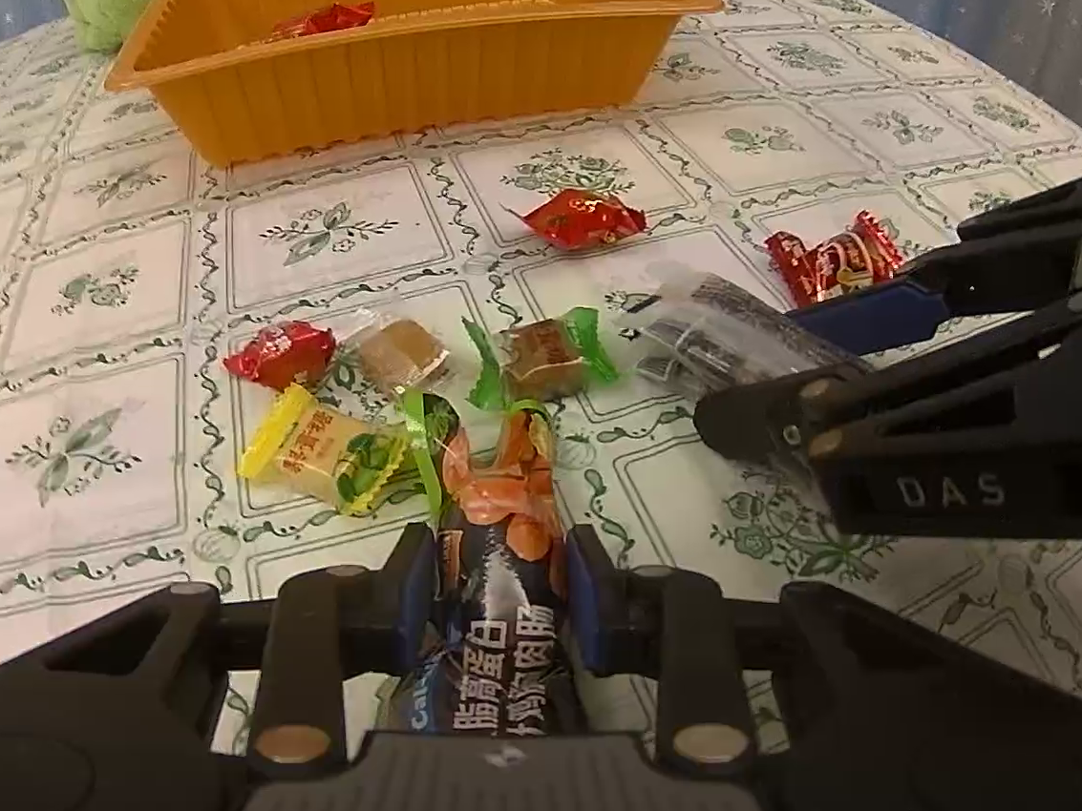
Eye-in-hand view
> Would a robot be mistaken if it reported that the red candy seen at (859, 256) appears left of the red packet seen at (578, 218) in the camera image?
yes
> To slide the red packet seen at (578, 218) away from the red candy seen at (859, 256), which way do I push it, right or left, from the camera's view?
left
